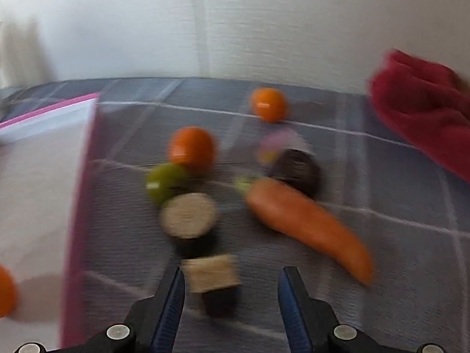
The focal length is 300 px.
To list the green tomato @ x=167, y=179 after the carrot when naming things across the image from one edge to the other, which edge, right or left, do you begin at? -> right
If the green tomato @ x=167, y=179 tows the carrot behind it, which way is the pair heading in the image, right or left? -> left
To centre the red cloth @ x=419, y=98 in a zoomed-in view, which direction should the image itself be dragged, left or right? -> left
